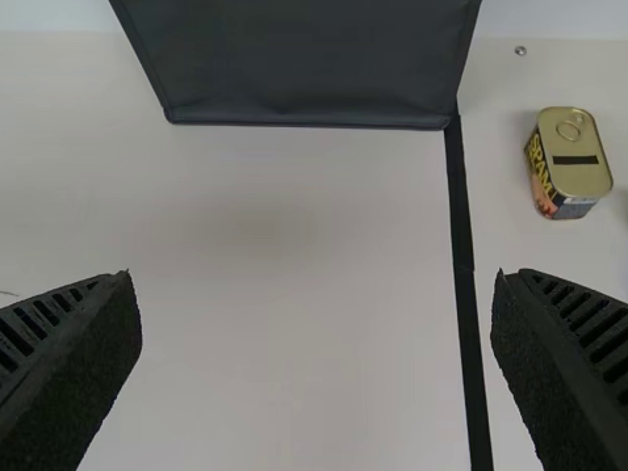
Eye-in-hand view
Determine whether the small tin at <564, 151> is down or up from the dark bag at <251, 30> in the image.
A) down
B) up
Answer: A
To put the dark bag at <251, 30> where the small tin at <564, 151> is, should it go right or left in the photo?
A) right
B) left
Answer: A
